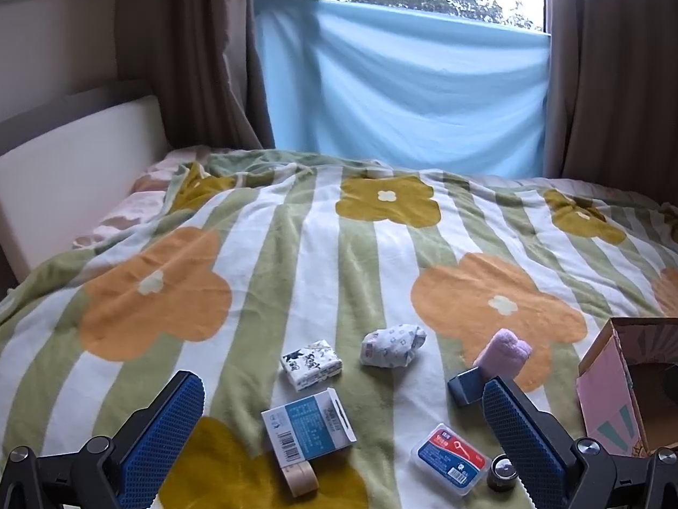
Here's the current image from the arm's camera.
**Question:** If the image were spun half a turn in its own plane, would the pink sock roll @ (504, 353) lie to the left or right of the tissue pack?
[A] right [B] left
**Answer:** B

**Question:** If you sort the tissue pack and the black cap @ (501, 473) by negative x ascending, which is at index 0, the black cap @ (501, 473) or the tissue pack?
[A] the black cap [B] the tissue pack
**Answer:** A

**Question:** If a bug swapped left and right in a detector, which object would it wrongly call the right one, the black cap @ (501, 473) or the tape roll @ (300, 479)?
[A] the tape roll [B] the black cap
**Answer:** A

